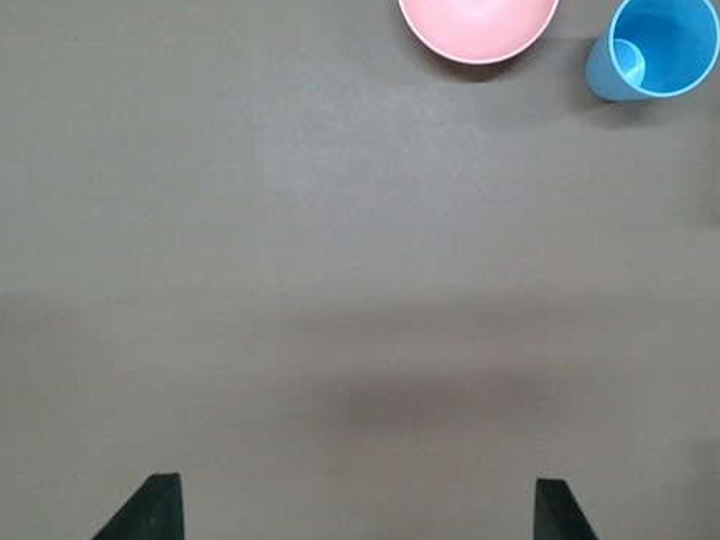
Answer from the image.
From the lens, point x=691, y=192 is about 535 mm away.
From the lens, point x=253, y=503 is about 600 mm away.
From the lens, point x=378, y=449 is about 584 mm away.
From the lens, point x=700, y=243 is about 539 mm away.
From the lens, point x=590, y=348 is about 558 mm away.
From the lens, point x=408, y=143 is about 550 mm away.
